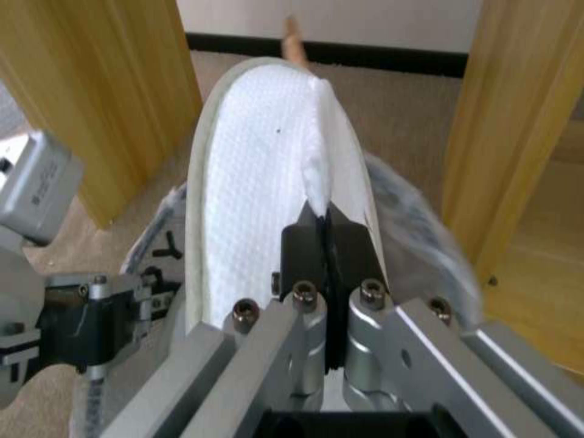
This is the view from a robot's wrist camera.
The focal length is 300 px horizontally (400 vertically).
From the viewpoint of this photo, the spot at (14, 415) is eighteen inches away.
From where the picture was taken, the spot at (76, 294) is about seven inches away.
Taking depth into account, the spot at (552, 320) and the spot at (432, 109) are eighteen inches apart.
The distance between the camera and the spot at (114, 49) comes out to twenty-four inches.
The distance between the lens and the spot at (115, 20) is twenty-four inches.
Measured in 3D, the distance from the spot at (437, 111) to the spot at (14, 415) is thirty-six inches.
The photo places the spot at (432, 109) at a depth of twenty-eight inches.
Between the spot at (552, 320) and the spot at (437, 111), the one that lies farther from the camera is the spot at (437, 111).
